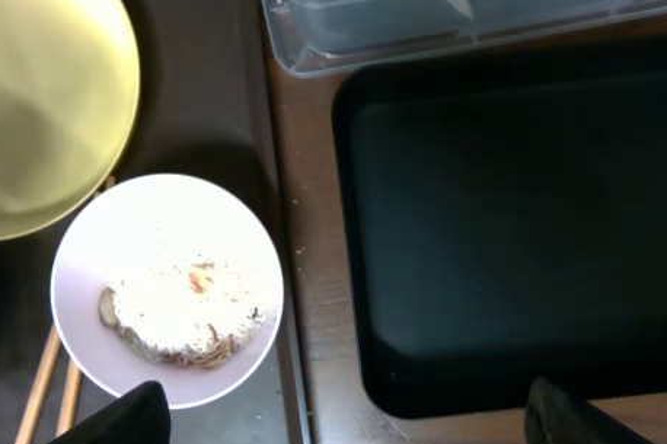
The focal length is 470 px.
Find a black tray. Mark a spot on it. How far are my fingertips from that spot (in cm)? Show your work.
Where the fingertips would meet: at (336, 422), depth ≈ 9.5 cm
Black tray: at (573, 182), depth ≈ 28.3 cm
Forward = object depth - fingertip depth = 28.3 - 9.5 = 18.8 cm
Right of the fingertips ≈ 14.2 cm
Down from the fingertips ≈ -7.4 cm
Straight-line distance = √(forward² + right² + down²) = √(18.8² + 14.2² + (-7.4)²) = 24.7 cm
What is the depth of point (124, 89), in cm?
27.7
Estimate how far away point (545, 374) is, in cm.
28.5
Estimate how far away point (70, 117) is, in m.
0.284
